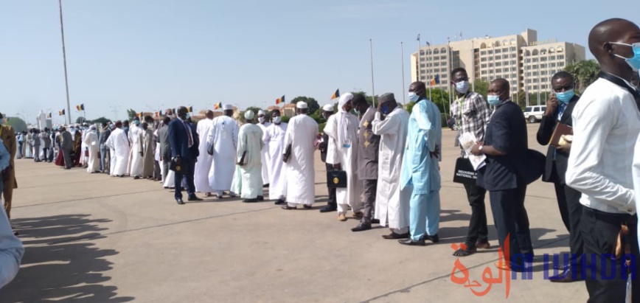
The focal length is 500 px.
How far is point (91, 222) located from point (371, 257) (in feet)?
17.0

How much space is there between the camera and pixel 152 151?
47.4 feet

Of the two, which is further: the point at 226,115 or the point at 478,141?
the point at 226,115

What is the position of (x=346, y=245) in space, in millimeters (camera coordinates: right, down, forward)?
(323, 1166, 6188)

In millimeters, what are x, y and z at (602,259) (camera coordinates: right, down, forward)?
(1449, 553, 2572)

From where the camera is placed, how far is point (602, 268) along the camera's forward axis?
2574 millimetres

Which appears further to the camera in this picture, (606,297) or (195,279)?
(195,279)

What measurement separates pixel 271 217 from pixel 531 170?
174 inches

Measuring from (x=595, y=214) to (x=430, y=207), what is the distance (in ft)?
11.3

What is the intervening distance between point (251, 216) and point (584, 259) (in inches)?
241

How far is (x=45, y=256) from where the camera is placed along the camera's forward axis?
626cm

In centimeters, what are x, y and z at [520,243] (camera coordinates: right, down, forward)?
(207, 95, 516)

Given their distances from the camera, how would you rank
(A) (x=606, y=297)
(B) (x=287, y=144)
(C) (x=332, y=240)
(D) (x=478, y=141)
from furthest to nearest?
(B) (x=287, y=144) → (C) (x=332, y=240) → (D) (x=478, y=141) → (A) (x=606, y=297)

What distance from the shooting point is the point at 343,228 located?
7.16 meters

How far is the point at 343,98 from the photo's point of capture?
7.90m

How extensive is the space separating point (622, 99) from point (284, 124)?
863cm

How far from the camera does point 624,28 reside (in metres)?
2.65

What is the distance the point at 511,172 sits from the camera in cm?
482

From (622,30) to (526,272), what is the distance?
2.93m

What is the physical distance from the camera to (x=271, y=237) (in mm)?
6785

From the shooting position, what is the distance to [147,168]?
14.6 metres

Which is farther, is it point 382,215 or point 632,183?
point 382,215

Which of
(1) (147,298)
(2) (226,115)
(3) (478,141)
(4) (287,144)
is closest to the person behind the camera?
(1) (147,298)
